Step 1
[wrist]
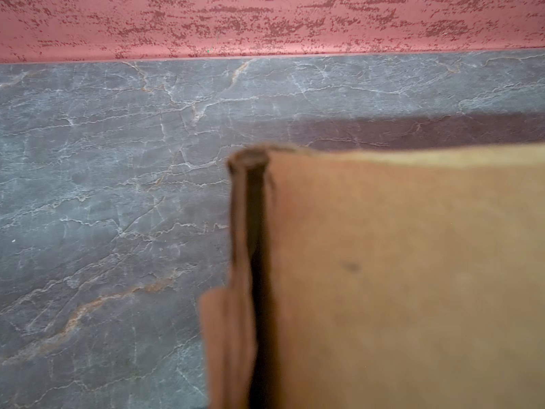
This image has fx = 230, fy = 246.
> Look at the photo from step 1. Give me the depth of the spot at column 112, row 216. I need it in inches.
7.5
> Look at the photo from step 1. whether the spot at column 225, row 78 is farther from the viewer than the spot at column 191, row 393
Yes.
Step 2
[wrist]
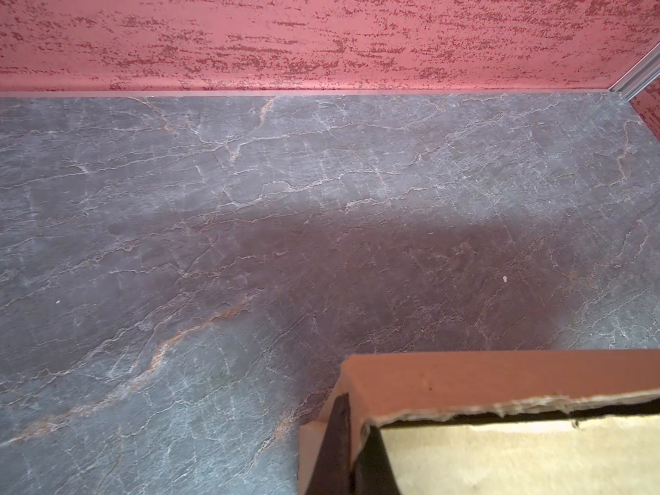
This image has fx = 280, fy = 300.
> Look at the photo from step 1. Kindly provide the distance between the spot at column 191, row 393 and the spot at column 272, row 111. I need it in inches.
9.5
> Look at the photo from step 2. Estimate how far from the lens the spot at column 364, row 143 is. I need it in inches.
14.4
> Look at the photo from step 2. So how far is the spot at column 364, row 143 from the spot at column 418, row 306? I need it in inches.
8.0
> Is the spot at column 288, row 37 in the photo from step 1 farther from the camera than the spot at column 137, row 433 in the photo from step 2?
Yes.
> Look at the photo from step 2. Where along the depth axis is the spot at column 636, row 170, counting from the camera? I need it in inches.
17.0
